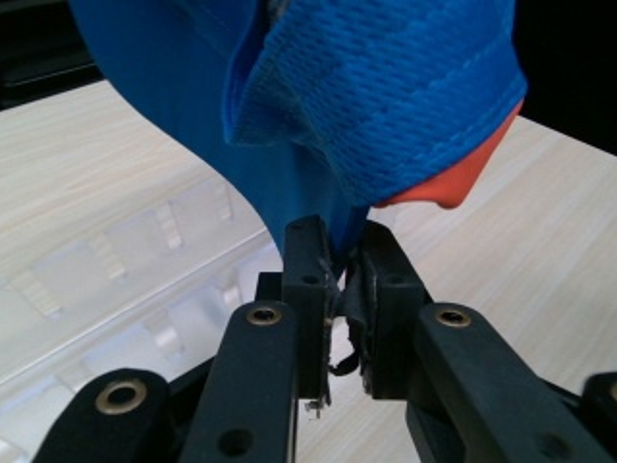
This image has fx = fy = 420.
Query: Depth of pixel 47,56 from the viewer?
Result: 39.1 inches
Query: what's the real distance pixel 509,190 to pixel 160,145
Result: 12.6 inches
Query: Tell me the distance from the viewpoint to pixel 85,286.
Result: 9.0 inches
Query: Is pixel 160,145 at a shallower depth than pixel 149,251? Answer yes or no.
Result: no
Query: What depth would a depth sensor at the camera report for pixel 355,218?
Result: 3.7 inches
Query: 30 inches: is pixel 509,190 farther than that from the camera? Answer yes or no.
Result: no
